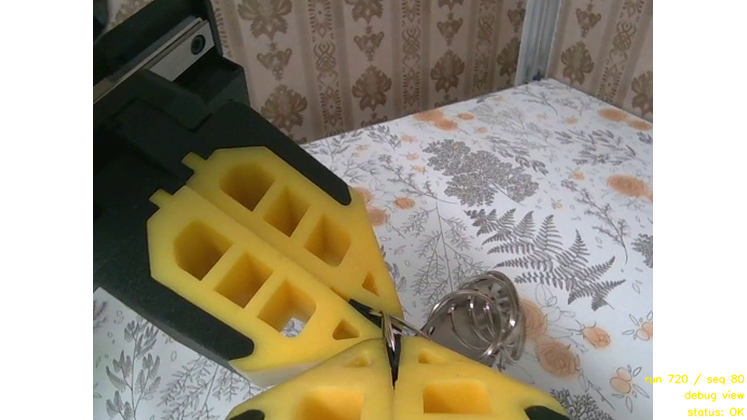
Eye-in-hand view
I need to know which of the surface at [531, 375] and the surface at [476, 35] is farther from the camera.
the surface at [476, 35]
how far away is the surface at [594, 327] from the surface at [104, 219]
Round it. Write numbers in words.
thirty-four centimetres
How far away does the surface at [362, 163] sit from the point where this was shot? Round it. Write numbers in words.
fifty-two centimetres
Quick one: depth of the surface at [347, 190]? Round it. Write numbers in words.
eleven centimetres
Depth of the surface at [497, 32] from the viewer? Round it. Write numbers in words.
seventy-one centimetres
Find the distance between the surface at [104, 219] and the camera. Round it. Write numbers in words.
nine centimetres
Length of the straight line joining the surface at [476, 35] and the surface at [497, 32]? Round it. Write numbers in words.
four centimetres
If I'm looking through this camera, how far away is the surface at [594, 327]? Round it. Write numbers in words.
thirty-two centimetres
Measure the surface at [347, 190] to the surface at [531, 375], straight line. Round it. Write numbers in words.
twenty-five centimetres
